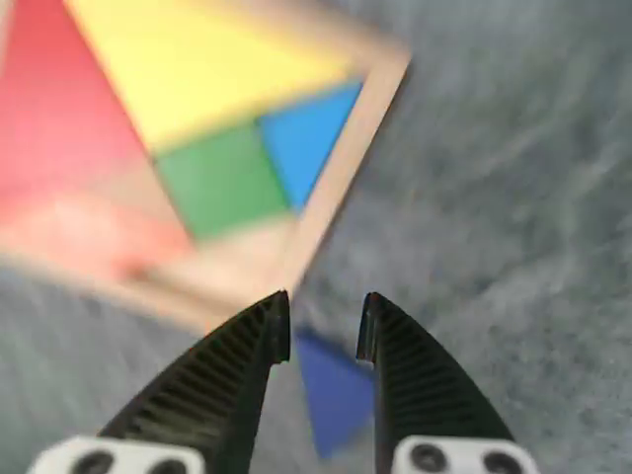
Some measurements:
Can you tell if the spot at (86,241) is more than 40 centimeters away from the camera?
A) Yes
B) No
B)
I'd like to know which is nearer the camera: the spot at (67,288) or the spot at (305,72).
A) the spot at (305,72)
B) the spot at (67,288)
A)
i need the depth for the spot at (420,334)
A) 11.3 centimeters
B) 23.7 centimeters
A)
